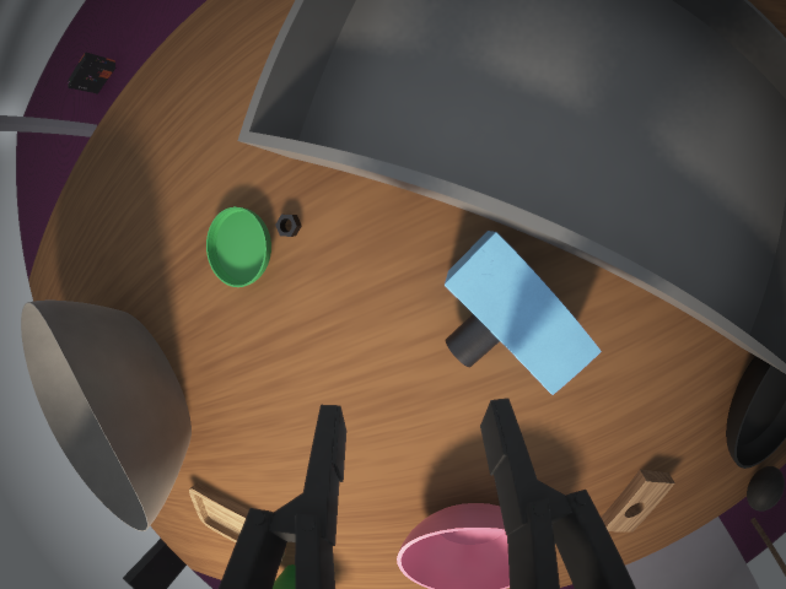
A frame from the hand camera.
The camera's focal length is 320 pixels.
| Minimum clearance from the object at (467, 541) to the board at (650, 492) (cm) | 6 |
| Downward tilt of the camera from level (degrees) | 73 |
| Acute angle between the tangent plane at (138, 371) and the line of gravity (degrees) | 20 |
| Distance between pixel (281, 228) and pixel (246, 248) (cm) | 3 |
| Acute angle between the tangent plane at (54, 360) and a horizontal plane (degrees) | 74 |
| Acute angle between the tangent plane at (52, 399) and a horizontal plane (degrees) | 79 |
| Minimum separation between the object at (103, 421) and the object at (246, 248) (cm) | 11 |
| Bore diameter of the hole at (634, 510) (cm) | 2 |
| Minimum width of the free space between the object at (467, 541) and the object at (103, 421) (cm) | 19 |
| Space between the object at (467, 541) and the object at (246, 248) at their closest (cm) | 19 |
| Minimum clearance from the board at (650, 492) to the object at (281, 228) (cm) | 30 |
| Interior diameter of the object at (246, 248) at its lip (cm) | 5 |
